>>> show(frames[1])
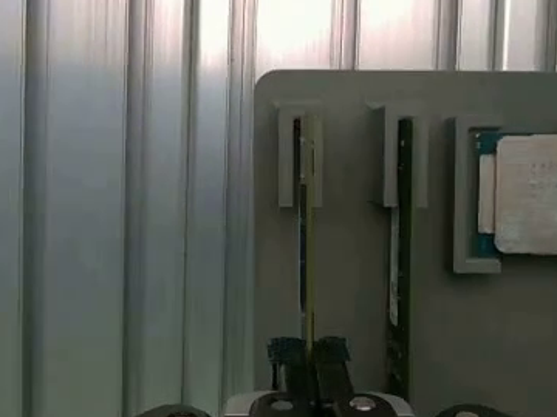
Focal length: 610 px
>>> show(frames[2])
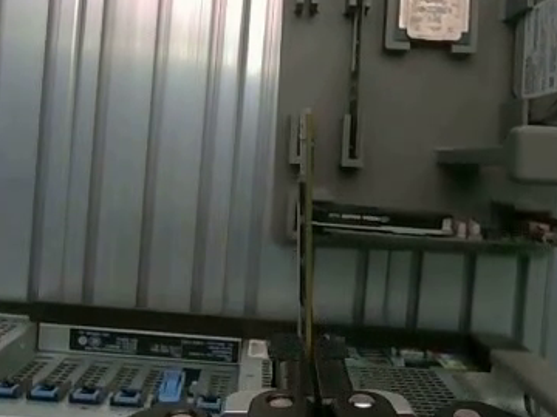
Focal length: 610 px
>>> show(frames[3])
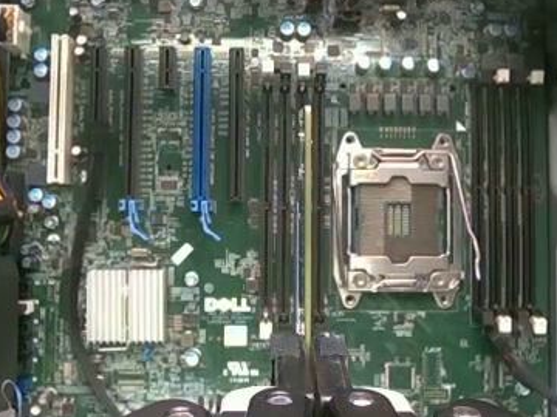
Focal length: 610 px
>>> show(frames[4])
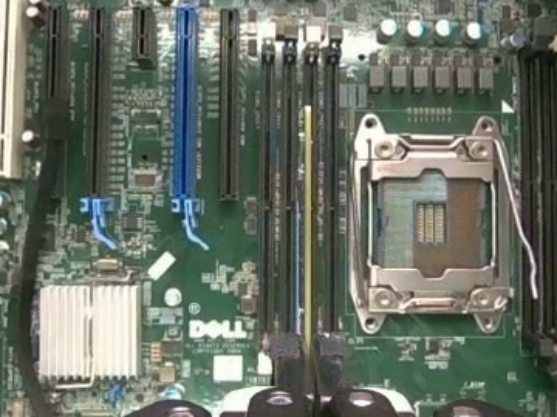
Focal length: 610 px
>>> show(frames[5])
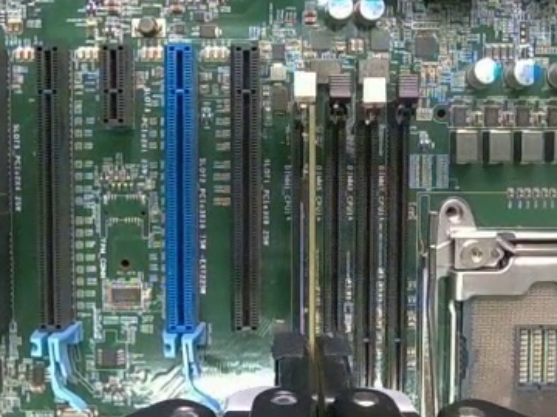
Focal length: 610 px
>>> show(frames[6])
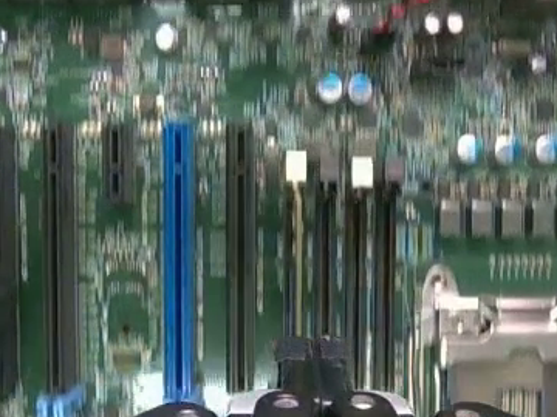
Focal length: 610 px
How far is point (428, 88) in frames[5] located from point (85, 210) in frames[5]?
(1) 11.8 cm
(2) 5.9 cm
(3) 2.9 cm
(1) 11.8 cm
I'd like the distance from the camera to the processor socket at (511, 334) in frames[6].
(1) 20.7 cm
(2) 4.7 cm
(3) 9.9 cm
(1) 20.7 cm
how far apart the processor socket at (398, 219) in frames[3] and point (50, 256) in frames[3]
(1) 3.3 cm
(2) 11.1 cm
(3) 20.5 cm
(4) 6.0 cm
(3) 20.5 cm
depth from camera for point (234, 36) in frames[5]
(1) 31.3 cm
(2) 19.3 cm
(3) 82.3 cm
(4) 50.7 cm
(2) 19.3 cm
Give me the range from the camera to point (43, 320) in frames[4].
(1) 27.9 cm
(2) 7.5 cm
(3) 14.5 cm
(1) 27.9 cm
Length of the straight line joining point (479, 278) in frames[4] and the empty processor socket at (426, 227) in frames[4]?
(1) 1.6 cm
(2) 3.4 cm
(2) 3.4 cm
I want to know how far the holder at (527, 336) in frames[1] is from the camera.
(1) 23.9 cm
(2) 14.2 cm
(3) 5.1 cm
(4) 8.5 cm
(1) 23.9 cm
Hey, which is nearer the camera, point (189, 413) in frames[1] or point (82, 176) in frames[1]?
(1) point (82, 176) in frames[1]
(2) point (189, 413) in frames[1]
(2) point (189, 413) in frames[1]
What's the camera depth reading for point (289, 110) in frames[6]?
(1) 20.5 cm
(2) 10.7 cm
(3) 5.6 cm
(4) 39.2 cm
(1) 20.5 cm
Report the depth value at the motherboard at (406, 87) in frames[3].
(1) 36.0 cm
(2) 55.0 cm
(1) 36.0 cm
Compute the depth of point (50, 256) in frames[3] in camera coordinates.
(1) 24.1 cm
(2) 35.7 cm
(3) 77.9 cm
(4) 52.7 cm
(2) 35.7 cm
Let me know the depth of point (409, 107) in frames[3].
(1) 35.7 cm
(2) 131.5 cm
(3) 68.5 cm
(1) 35.7 cm
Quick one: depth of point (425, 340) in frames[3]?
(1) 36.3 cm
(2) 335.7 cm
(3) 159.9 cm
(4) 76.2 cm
(1) 36.3 cm
